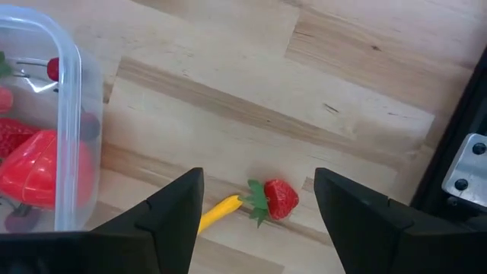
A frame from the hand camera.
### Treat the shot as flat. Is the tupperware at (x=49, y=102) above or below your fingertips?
above

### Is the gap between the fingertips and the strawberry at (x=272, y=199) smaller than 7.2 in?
yes

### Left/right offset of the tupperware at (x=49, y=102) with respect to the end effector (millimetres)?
left 177 mm

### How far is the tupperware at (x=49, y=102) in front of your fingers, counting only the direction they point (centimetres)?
11.3 cm

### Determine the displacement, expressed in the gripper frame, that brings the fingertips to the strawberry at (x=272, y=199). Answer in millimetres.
right 13 mm, then down 62 mm, then forward 74 mm

